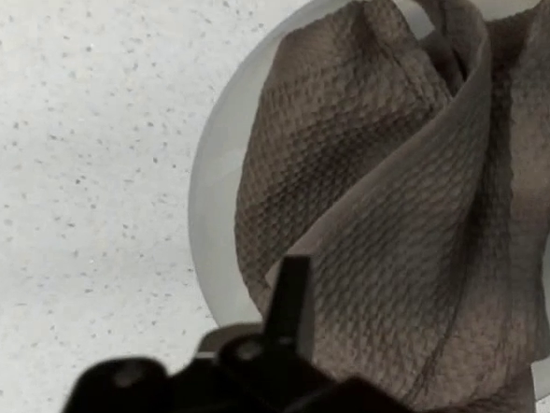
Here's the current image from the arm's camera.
- What distance is the spot at pixel x=275, y=195 from the camera at? Use millimetres.
- ~254 millimetres
- From where this photo was taken, how far away is the spot at pixel x=125, y=301? Use millimetres.
- ~377 millimetres
- Depth to the spot at pixel x=430, y=12, please. Use millimetres.
- ~256 millimetres
- Is the spot at pixel x=284, y=278 nearer to the point the photo was taken from than the spot at pixel x=107, y=35?
- yes
- Depth of the spot at pixel x=39, y=105 from the viewer? Use millimetres.
- ~334 millimetres
- distance from camera to the spot at pixel x=110, y=42? Use millimetres.
- ~322 millimetres
